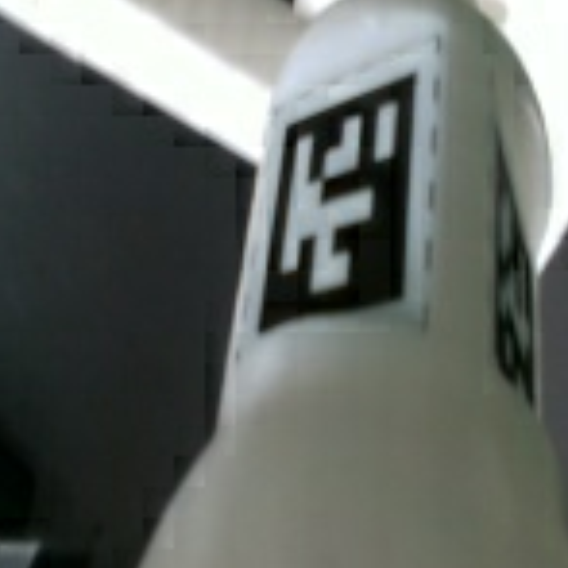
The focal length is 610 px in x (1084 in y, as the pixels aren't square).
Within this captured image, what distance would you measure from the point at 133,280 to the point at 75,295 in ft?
0.112

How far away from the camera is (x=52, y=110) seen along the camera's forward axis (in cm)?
26.4

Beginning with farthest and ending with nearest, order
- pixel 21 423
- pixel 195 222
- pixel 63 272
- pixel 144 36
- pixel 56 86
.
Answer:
pixel 21 423 > pixel 63 272 > pixel 195 222 > pixel 56 86 > pixel 144 36

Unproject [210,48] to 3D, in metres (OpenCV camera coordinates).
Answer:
(-0.024, -0.044, 0.203)

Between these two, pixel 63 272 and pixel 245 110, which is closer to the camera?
pixel 245 110

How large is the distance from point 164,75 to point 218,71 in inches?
0.75

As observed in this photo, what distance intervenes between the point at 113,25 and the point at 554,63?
5.32 inches

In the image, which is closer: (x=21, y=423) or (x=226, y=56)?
(x=226, y=56)

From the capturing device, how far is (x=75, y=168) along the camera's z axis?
278mm

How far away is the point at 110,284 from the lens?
31.0 cm

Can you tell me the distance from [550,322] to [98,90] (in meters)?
0.211

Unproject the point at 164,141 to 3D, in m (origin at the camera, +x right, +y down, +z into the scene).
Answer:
(-0.052, -0.035, 0.264)

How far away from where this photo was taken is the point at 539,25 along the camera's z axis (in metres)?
0.148

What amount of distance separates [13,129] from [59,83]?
30 millimetres

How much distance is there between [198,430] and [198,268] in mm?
82

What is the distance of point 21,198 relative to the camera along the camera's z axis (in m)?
0.290

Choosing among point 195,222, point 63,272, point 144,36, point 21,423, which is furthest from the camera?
point 21,423

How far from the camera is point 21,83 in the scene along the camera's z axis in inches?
10.24

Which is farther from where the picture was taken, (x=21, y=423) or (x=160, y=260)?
(x=21, y=423)

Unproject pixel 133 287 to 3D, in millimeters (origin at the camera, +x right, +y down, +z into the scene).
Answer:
(-76, 1, 309)

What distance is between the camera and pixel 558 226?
0.215m

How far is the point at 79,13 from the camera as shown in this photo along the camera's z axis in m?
0.202

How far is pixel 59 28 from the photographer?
20.5 cm
